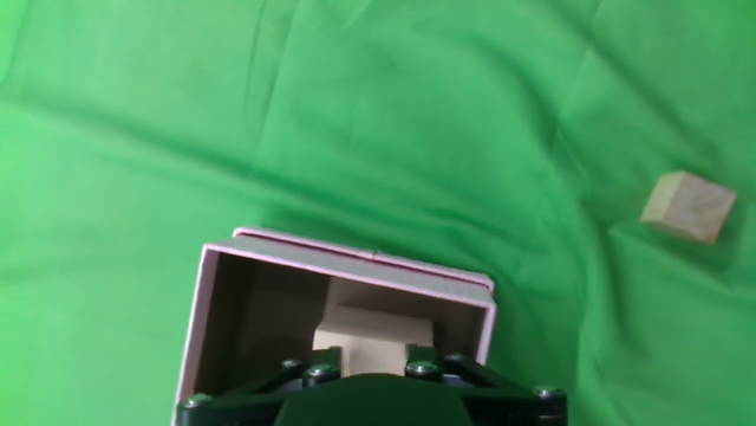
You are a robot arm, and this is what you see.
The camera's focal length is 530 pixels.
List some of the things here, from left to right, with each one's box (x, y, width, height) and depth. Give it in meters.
green cloth: [0, 0, 756, 426], 0.325 m
white box: [176, 228, 320, 176], 0.336 m

